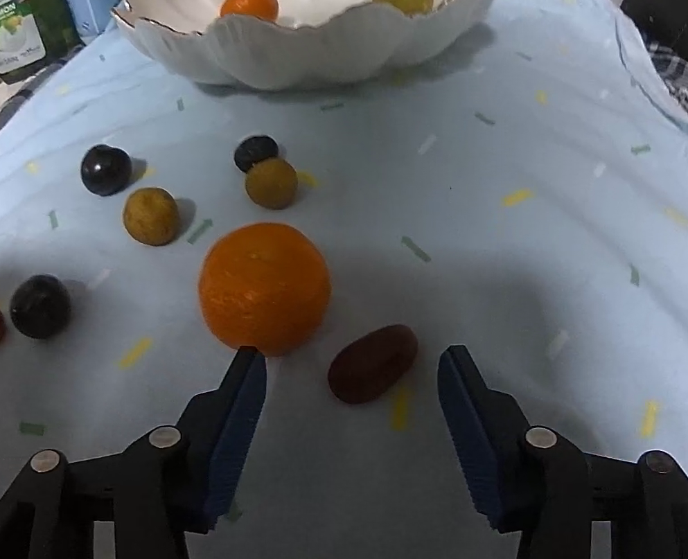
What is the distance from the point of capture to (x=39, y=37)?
1.034 feet

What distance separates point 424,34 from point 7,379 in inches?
10.53

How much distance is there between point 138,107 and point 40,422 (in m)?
0.214

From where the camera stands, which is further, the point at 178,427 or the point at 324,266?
the point at 324,266

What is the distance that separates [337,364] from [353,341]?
1.4 centimetres

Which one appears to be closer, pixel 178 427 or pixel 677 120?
pixel 178 427

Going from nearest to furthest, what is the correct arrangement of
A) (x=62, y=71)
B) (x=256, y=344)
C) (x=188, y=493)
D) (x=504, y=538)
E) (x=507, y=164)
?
(x=188, y=493), (x=504, y=538), (x=256, y=344), (x=507, y=164), (x=62, y=71)

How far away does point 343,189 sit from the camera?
0.193m

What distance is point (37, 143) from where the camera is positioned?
0.788ft

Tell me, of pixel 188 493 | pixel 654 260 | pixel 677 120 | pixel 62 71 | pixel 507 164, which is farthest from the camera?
pixel 62 71

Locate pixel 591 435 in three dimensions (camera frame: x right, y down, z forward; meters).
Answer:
(0.082, 0.054, 0.119)

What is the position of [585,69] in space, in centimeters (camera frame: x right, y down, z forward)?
(19.2, -16.1, 26.8)

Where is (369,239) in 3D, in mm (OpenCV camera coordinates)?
(11, -16, 175)

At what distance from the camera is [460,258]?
166 millimetres

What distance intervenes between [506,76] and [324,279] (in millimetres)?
218

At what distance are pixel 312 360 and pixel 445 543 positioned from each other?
7.5 cm

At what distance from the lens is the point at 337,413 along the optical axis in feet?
0.437

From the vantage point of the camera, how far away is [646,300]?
14.7 centimetres

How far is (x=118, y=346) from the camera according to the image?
15.0cm

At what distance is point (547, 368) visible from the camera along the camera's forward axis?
0.447 ft

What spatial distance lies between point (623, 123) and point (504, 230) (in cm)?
14.8

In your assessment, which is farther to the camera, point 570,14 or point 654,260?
point 570,14

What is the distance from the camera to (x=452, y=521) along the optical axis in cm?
11.0
